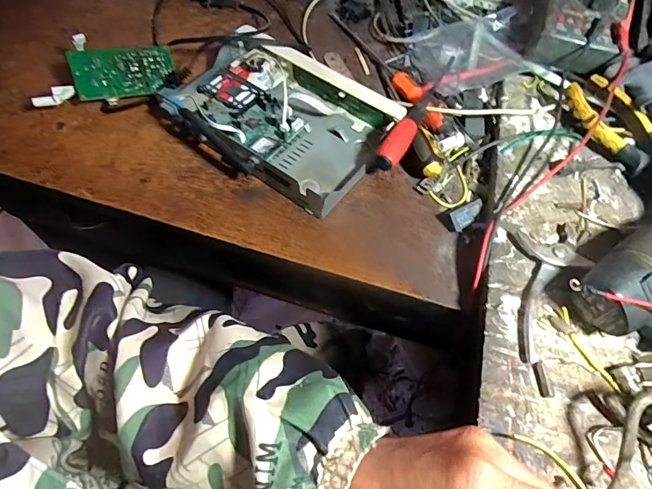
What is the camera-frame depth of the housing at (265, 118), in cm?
45.1
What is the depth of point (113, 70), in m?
0.455
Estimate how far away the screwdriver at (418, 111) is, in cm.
44.8
